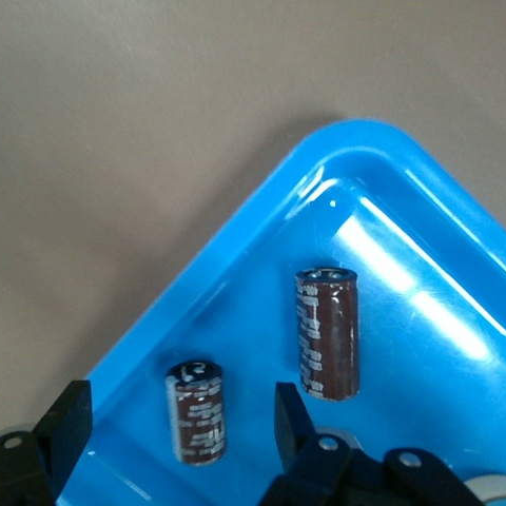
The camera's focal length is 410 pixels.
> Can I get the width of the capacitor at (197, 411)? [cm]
2.6 cm
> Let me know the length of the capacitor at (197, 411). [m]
0.051 m
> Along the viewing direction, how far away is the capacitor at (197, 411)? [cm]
20.0 cm
